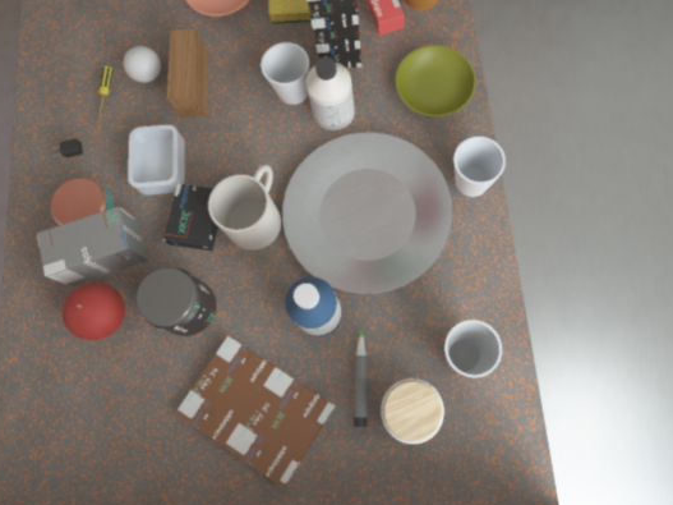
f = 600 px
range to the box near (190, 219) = 37 in
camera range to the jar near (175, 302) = 32 in
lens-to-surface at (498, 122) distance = 64 in
